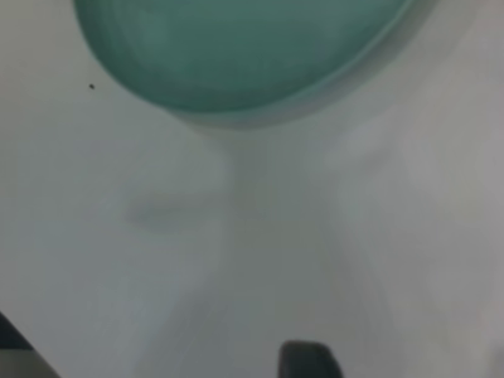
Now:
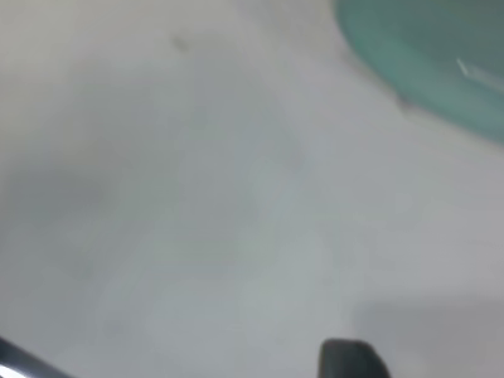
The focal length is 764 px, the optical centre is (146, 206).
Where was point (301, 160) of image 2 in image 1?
out of view
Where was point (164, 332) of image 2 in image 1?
out of view
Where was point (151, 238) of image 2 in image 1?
out of view
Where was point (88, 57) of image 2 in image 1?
out of view
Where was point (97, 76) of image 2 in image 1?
out of view
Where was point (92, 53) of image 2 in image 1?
out of view
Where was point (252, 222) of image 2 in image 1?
out of view
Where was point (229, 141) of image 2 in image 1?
out of view
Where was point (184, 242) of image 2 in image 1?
out of view
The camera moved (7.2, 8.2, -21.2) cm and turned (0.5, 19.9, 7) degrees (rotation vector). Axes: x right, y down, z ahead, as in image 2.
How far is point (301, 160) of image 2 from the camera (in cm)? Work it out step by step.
In image 1: out of view, so can't triangulate
Depth ≈ 51.0 cm
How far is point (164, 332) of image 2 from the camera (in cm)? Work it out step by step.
In image 1: out of view, so can't triangulate
Depth ≈ 51.3 cm
